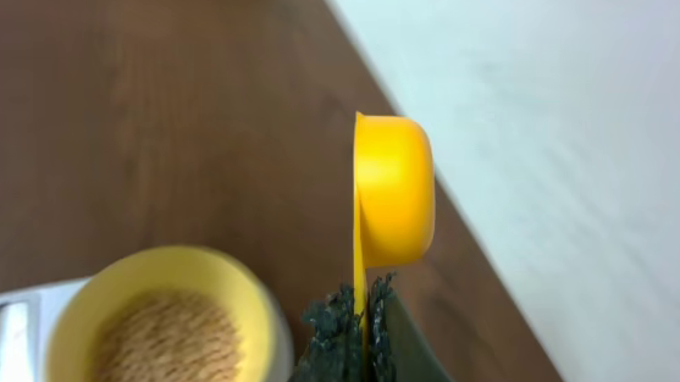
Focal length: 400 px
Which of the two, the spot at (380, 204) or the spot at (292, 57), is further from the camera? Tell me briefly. the spot at (292, 57)
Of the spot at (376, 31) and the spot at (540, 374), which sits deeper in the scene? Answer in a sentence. The spot at (376, 31) is further.
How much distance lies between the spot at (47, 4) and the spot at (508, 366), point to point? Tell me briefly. Approximately 66.4 centimeters.
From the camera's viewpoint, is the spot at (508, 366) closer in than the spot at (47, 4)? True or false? True.
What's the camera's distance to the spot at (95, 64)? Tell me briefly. Depth: 45.3 centimeters.
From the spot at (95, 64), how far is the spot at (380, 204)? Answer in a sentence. I'd say 45.3 centimeters.
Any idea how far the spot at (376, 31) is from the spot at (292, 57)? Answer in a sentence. I get 13.5 centimeters.
